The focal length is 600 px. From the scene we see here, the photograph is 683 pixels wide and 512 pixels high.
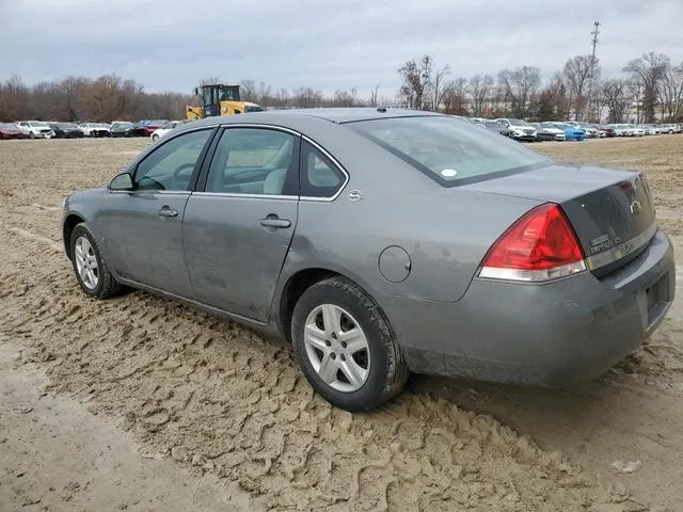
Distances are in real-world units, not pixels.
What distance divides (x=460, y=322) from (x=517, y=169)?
1113 mm

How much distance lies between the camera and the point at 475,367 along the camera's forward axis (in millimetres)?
2635

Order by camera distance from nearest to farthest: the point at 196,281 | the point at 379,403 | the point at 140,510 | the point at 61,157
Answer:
1. the point at 140,510
2. the point at 379,403
3. the point at 196,281
4. the point at 61,157

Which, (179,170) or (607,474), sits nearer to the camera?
(607,474)

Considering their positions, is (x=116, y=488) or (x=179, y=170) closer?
(x=116, y=488)

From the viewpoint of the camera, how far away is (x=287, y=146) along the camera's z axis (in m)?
3.44

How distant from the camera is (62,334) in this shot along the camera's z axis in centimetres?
432

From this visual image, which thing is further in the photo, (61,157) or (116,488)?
(61,157)

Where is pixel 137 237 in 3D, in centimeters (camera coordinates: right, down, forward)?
(-145, -13, 426)

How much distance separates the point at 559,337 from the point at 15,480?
96.6 inches

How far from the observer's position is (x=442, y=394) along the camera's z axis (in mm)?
3303

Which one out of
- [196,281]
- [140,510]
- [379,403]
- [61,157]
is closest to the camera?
[140,510]

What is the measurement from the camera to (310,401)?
3.29 metres

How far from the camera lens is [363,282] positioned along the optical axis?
2.85m

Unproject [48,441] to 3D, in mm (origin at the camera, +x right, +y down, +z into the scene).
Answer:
(-1461, 923, 2994)

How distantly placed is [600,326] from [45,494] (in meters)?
2.47

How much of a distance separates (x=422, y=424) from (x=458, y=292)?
2.75 ft

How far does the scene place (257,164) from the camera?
3.68m

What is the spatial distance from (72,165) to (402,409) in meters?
18.9

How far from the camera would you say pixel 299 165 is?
3.31 meters

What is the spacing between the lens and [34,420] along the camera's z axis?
10.5 feet

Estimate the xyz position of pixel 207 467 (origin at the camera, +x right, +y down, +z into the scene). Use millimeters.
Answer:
(-610, 965, 2734)

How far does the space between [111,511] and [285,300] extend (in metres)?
1.33
